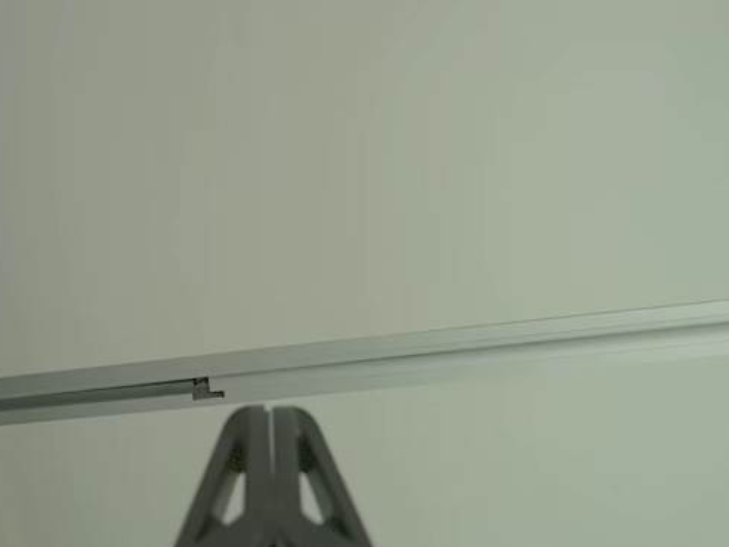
For this image, determine the depth of the point at <528, 478>. Roughly is fine. Use a full sentence.
=> Relative to the camera, the point at <528, 478> sits at a depth of 90 centimetres.
Depth reading at the point at <413, 355>? Roughly is fine. Use a full sentence.
=> The point at <413, 355> has a depth from the camera of 80 centimetres.
Taking the point at <108, 229> as the reference, how far behind it is the point at <487, 371> in depth? Roughly is fine. Use a full sentence.
=> Relative to the point at <108, 229>, the point at <487, 371> is further back by 16 centimetres.
Now find how far the point at <571, 142> is from the point at <528, 478>. Roughly is fine. Use a full sentence.
=> In the real scene, the point at <528, 478> and the point at <571, 142> are separated by 41 centimetres, point to point.
Distance of the point at <657, 53> from the lens? Roughly is fine. Use a full sentence.
=> The distance between the lens and the point at <657, 53> is 71 centimetres.
Camera distance of the point at <175, 343>? Roughly is fine. Use a full sentence.
=> As far as I can tell, the point at <175, 343> is 74 centimetres from the camera.
Could you tell me how far apart the point at <413, 355> and the point at <108, 229> really are? Roughly is fine. Use a full sentence.
=> The estimated distance from the point at <108, 229> to the point at <413, 355> is 35 centimetres.
